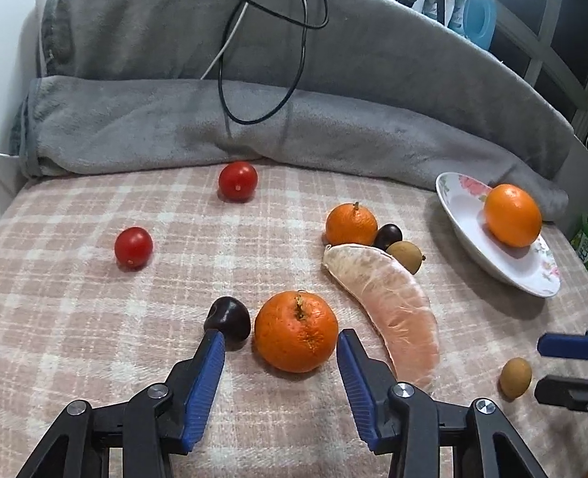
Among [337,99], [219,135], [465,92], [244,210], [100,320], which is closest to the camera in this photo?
[100,320]

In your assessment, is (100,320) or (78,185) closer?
(100,320)

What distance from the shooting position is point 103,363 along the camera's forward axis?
0.364ft

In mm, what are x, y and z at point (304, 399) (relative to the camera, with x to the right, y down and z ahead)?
(6, 78, 125)

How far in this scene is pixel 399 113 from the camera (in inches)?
11.33

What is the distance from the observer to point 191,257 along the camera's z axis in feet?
0.577

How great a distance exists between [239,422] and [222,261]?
0.328 ft

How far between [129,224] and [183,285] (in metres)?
0.069

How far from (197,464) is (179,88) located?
29.2cm

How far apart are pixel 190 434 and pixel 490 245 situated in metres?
0.316

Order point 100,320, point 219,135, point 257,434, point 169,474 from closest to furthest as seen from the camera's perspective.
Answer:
point 169,474 < point 257,434 < point 100,320 < point 219,135

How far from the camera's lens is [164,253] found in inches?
6.79

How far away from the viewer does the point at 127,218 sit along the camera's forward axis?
0.610 ft

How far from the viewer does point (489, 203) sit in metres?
0.261

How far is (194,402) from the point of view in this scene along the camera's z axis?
0.072 metres

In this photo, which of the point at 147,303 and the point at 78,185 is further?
the point at 78,185

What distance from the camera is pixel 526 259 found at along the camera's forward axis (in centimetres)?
25.1

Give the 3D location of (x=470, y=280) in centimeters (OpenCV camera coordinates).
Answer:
(15.7, 3.4, 21.9)

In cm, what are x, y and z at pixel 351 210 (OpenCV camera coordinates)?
(3.9, -2.0, 19.4)

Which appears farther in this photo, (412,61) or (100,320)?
(412,61)

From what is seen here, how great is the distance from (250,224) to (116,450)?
0.170 m

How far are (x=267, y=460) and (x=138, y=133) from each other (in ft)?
0.874

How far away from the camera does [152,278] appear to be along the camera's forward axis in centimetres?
15.7
